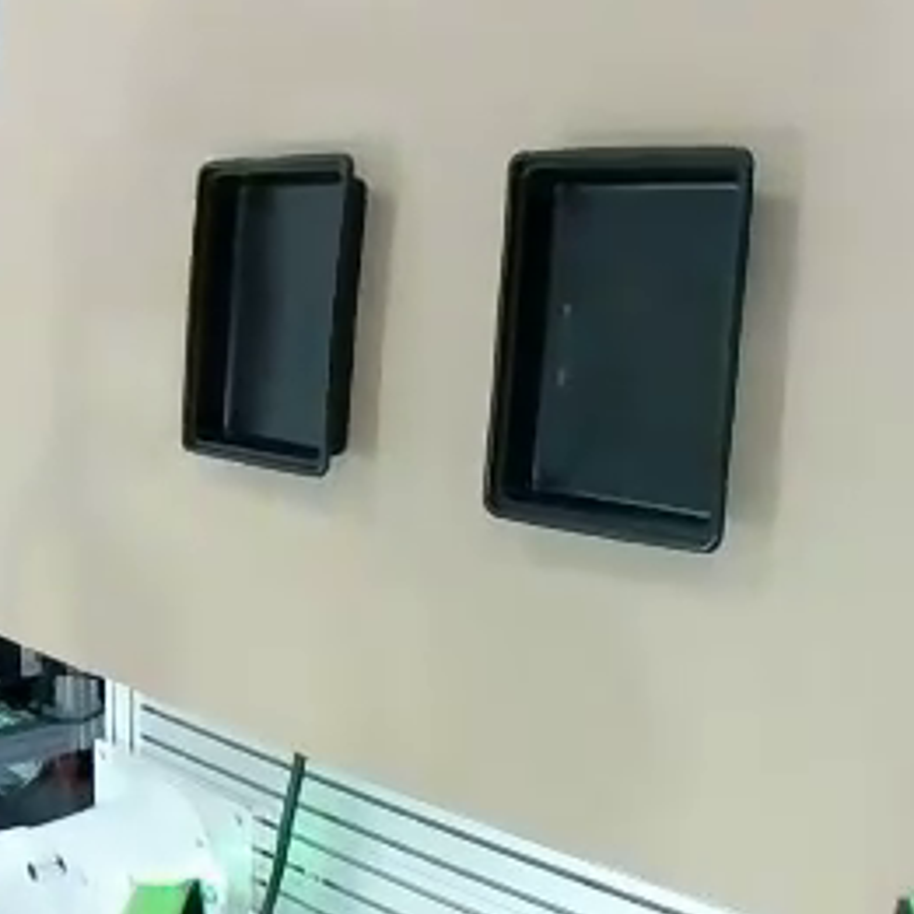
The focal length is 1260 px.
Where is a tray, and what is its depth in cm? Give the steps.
Position in the image: (625, 239)
Edge pixels: (603, 533), (633, 152)
Span in pixels = sqrt((633 - 603)^2 + (533 - 152)^2) = 382 px
True span: about 18.8 cm
Depth = focal length * true span / span in pixels = 1260 * 18.8 / 382 = 62.0 cm
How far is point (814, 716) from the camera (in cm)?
59.0
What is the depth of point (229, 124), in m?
0.793
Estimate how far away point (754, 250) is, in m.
0.580
